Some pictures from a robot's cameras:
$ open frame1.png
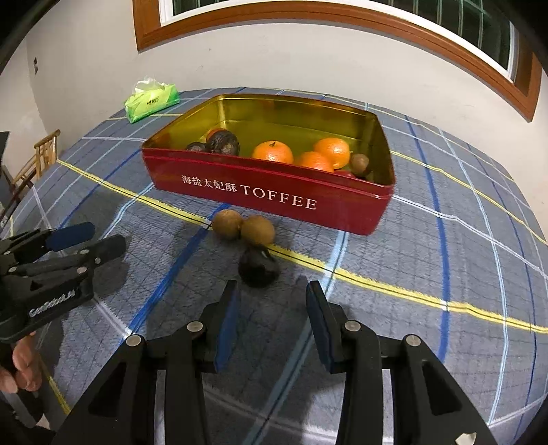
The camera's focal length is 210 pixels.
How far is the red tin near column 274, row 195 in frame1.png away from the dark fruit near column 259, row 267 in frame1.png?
6 cm
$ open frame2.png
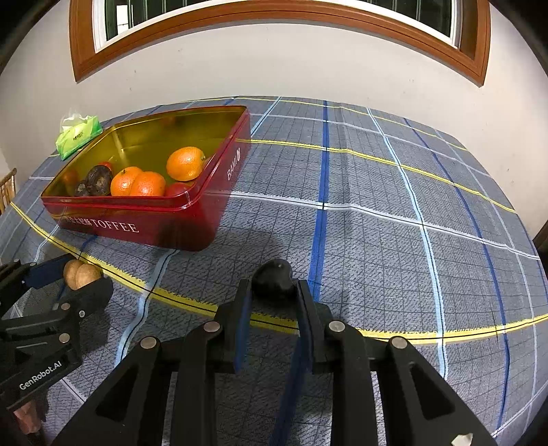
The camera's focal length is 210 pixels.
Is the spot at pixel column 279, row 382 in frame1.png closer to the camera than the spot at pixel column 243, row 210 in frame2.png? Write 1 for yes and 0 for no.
1
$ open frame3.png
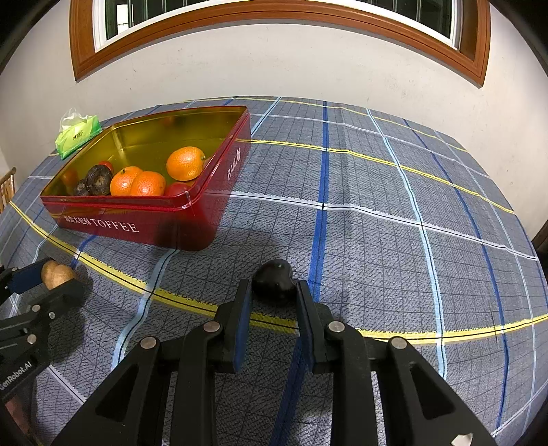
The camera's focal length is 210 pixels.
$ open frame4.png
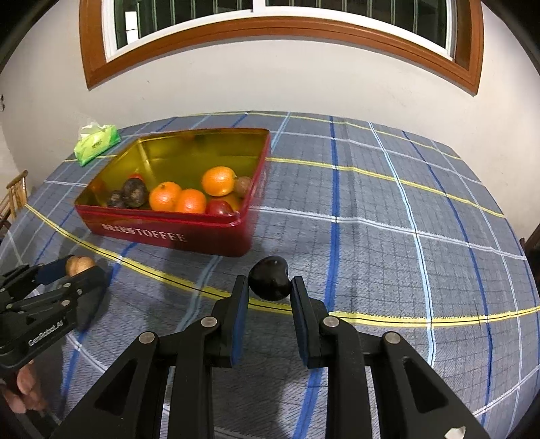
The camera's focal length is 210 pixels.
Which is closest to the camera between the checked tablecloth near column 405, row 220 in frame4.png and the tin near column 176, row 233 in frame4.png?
The tin
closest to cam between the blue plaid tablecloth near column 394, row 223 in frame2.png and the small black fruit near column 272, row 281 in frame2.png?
The small black fruit
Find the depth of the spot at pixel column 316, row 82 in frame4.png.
49 cm
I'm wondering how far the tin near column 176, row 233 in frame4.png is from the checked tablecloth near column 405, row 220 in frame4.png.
25 cm
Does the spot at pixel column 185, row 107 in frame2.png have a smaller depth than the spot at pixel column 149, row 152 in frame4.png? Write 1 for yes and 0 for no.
0
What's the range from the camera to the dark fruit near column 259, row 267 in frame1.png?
13 cm
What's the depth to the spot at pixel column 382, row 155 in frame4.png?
32 cm
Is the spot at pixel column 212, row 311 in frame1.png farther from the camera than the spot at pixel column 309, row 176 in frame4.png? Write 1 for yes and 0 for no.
0
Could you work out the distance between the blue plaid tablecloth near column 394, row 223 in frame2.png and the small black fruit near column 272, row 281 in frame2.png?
13 cm
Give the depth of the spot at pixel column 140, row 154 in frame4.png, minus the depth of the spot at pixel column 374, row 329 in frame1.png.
18 cm
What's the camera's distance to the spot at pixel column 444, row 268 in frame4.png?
17 cm
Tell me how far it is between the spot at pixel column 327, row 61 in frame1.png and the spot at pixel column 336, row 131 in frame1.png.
40 cm
